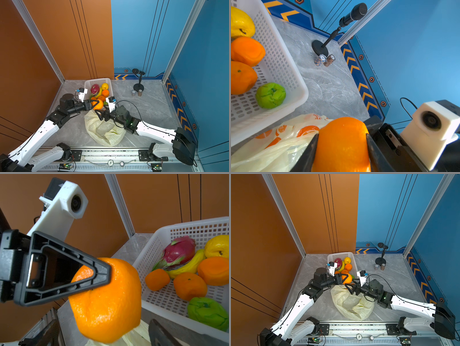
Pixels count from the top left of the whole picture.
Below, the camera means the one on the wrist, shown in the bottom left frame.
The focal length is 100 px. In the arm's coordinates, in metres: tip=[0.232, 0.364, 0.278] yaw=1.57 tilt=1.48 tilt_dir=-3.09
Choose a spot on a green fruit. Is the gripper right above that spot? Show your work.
Green fruit: at (208, 313)
Going straight down, the gripper lands at: (102, 324)
Gap right in the image ~ 0.142 m
Gap up in the image ~ 0.074 m
Image right, in the arm's axes = (cos(yaw), sin(yaw)) = (cos(1.57), sin(1.57)) = (0.001, 1.000)
Image up, in the arm's axes = (-sin(yaw), cos(yaw)) = (-1.000, 0.001)
Move = gap right * image right + gap up * image up = 0.142 * (0.001, 1.000) + 0.074 * (-1.000, 0.001) = (-0.074, 0.142) m
New position = tip + move = (0.232, 0.364) + (-0.074, 0.142) = (0.158, 0.506) m
Length of the move = sqrt((-0.074)**2 + 0.142**2) = 0.160 m
Lined up (within 0.02 m)? 0.160 >= 0.02, so no
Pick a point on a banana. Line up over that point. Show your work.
Banana: at (188, 266)
Going straight down, the gripper lands at: (102, 324)
Gap right in the image ~ 0.200 m
Gap up in the image ~ 0.224 m
Image right, in the arm's axes = (cos(yaw), sin(yaw)) = (cos(1.57), sin(1.57)) = (0.001, 1.000)
Image up, in the arm's axes = (-sin(yaw), cos(yaw)) = (-1.000, 0.001)
Move = gap right * image right + gap up * image up = 0.200 * (0.001, 1.000) + 0.224 * (-1.000, 0.001) = (-0.224, 0.200) m
New position = tip + move = (0.232, 0.364) + (-0.224, 0.200) = (0.008, 0.564) m
Length of the move = sqrt((-0.224)**2 + 0.200**2) = 0.300 m
Lined up before moving (within 0.02 m)? 0.300 >= 0.02, so no
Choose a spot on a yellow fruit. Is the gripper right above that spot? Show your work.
Yellow fruit: at (222, 247)
Going straight down, the gripper lands at: (102, 324)
Gap right in the image ~ 0.286 m
Gap up in the image ~ 0.216 m
Image right, in the arm's axes = (cos(yaw), sin(yaw)) = (cos(1.57), sin(1.57)) = (0.001, 1.000)
Image up, in the arm's axes = (-sin(yaw), cos(yaw)) = (-1.000, 0.001)
Move = gap right * image right + gap up * image up = 0.286 * (0.001, 1.000) + 0.216 * (-1.000, 0.001) = (-0.216, 0.286) m
New position = tip + move = (0.232, 0.364) + (-0.216, 0.286) = (0.016, 0.650) m
Length of the move = sqrt((-0.216)**2 + 0.286**2) = 0.358 m
Lined up (within 0.02 m)? 0.358 >= 0.02, so no
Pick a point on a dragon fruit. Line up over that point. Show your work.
Dragon fruit: at (179, 251)
Going straight down, the gripper lands at: (102, 324)
Gap right in the image ~ 0.197 m
Gap up in the image ~ 0.260 m
Image right, in the arm's axes = (cos(yaw), sin(yaw)) = (cos(1.57), sin(1.57)) = (0.001, 1.000)
Image up, in the arm's axes = (-sin(yaw), cos(yaw)) = (-1.000, 0.001)
Move = gap right * image right + gap up * image up = 0.197 * (0.001, 1.000) + 0.260 * (-1.000, 0.001) = (-0.260, 0.197) m
New position = tip + move = (0.232, 0.364) + (-0.260, 0.197) = (-0.028, 0.561) m
Length of the move = sqrt((-0.260)**2 + 0.197**2) = 0.326 m
Lined up before moving (within 0.02 m)? 0.326 >= 0.02, so no
